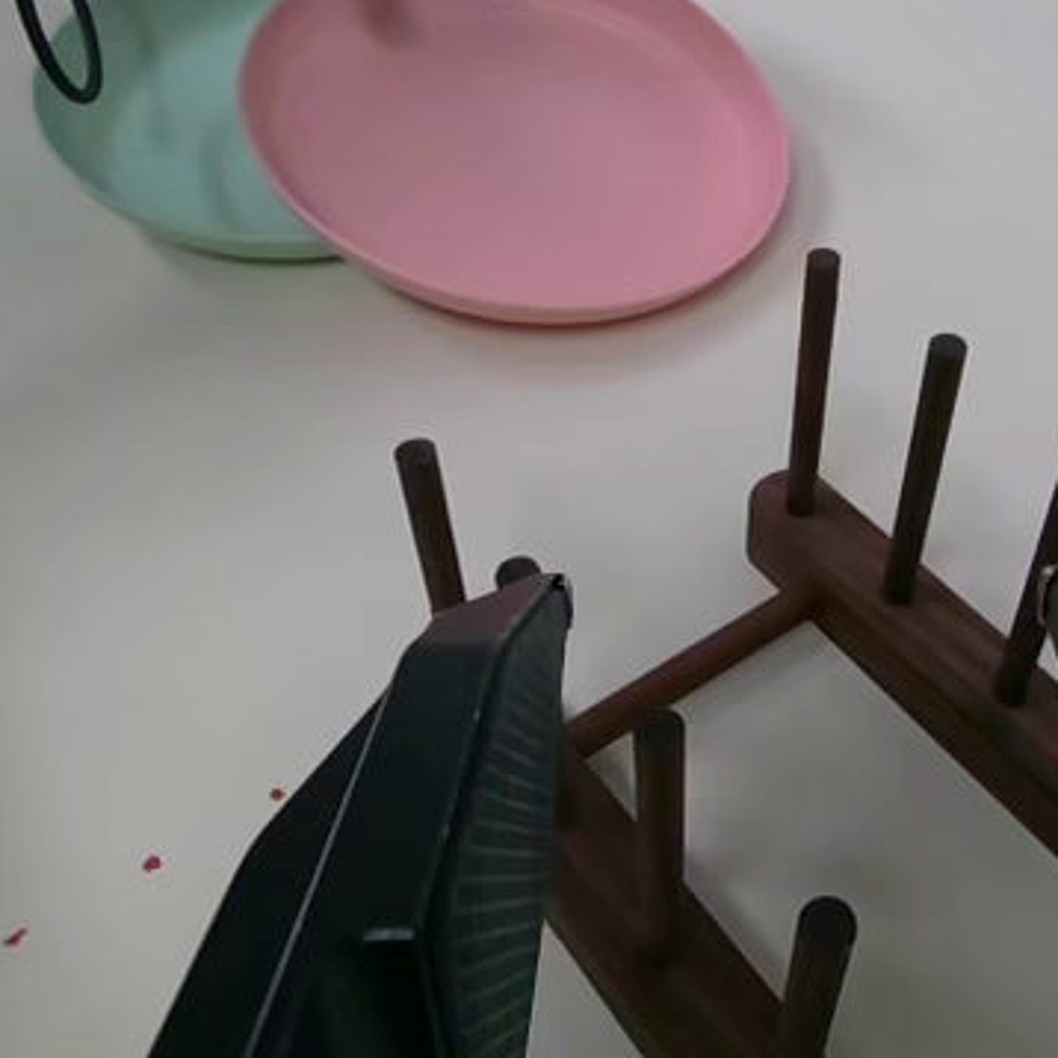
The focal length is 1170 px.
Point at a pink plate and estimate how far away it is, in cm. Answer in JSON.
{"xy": [560, 152], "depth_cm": 42.0}
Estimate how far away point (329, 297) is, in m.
0.378
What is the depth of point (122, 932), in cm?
24.0
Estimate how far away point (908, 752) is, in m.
0.271
